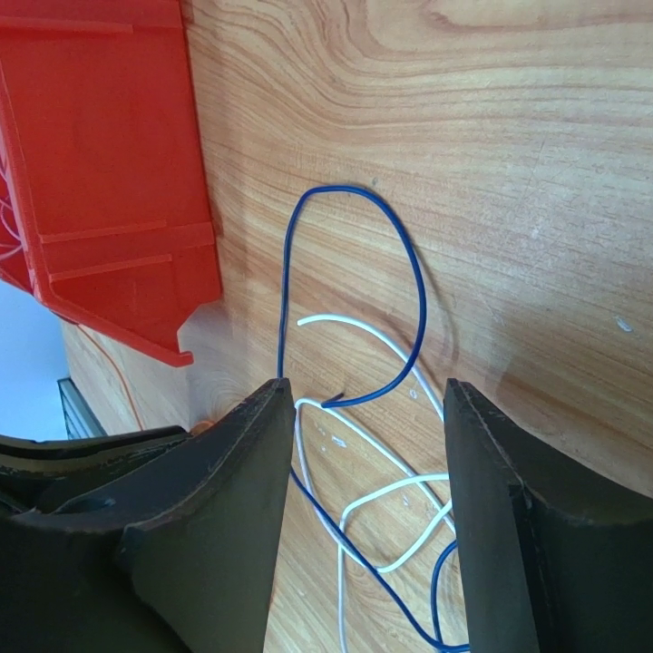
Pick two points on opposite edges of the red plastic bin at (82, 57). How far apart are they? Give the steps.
Physical size ≈ 7.8 cm
Edge pixels: (9, 192), (202, 164)
Apparent size = √((202 − 9)² + (192 − 164)²) = 195 px
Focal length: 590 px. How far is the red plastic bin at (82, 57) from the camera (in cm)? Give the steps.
Distance from the camera = focal length × physical size ÷ apparent size = 590 × 7.8 ÷ 195 = 23.6 cm
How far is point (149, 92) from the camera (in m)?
0.243
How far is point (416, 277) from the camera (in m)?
0.165
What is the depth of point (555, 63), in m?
0.120
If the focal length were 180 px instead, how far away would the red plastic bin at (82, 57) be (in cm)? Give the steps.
Distance from the camera = focal length × physical size ÷ apparent size = 180 × 7.8 ÷ 195 = 7.2 cm
